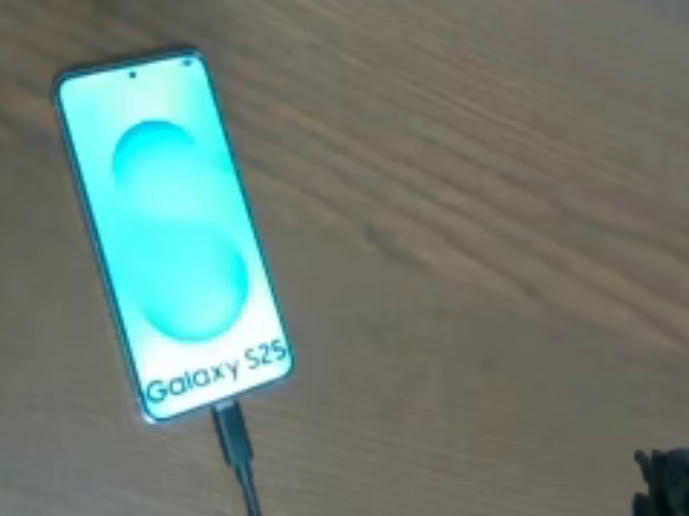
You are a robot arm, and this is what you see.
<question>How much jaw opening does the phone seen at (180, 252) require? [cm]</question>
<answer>6.8</answer>
